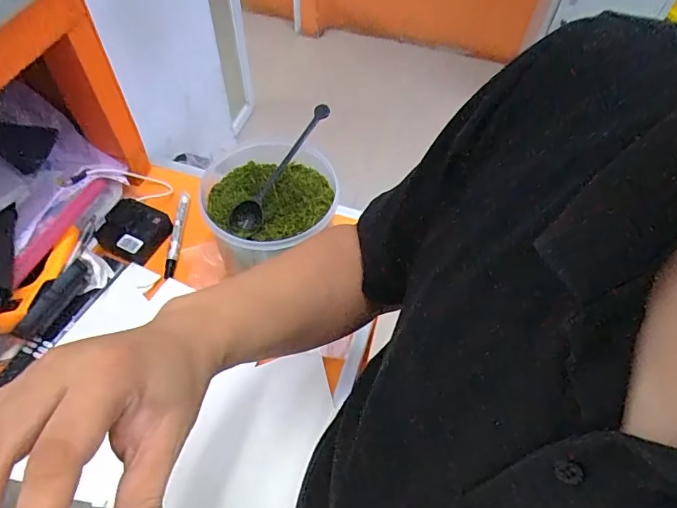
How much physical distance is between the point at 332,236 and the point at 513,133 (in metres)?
0.181

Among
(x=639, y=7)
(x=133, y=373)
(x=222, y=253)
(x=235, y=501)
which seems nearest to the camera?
(x=133, y=373)

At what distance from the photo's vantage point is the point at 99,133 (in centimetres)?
63.3

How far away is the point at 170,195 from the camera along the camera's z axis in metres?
0.679

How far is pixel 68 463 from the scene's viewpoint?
7.01 inches

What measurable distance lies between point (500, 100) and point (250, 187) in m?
0.377

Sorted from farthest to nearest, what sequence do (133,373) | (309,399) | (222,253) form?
(222,253) > (309,399) > (133,373)

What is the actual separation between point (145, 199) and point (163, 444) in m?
0.501

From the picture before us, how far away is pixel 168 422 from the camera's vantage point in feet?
0.759

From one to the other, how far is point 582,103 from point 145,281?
535mm

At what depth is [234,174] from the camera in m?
0.602

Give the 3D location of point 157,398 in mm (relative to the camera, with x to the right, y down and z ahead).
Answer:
(-88, 70, 227)

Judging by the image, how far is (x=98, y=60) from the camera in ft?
1.870

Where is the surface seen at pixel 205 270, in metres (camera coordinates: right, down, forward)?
(-0.184, 0.023, 0.647)

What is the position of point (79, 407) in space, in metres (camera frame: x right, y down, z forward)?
(-0.106, 0.063, 0.191)

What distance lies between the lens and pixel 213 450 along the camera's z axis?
0.519m

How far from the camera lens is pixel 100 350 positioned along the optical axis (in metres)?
0.210

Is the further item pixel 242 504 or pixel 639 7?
pixel 639 7

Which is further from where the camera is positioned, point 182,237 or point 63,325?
point 182,237

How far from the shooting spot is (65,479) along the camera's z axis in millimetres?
177

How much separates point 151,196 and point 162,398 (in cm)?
50.3

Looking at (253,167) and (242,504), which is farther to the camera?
(253,167)

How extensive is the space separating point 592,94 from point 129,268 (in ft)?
1.811
